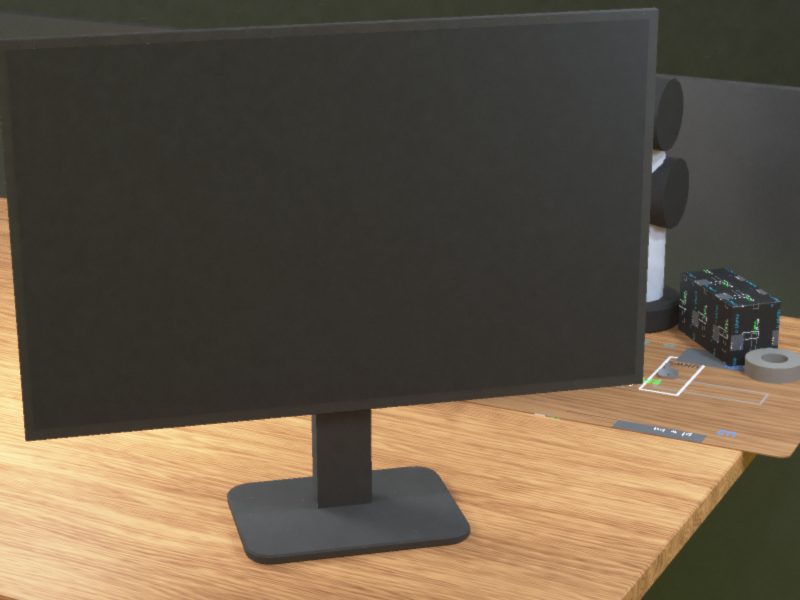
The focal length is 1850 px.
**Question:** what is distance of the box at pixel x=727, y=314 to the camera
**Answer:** 7.2 ft

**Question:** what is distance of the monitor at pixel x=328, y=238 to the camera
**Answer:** 5.7 ft

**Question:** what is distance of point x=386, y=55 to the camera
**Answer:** 5.5 ft

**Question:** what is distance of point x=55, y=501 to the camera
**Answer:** 6.1 ft

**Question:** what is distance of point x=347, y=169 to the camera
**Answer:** 5.6 ft

